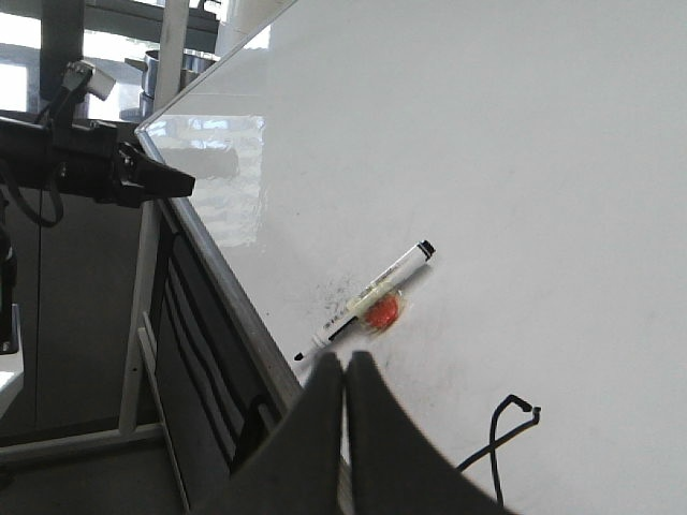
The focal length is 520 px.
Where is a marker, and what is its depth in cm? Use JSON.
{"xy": [406, 265], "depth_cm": 42.5}
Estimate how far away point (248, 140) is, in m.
0.707
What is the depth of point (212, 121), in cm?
79.7
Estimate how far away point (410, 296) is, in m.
0.410
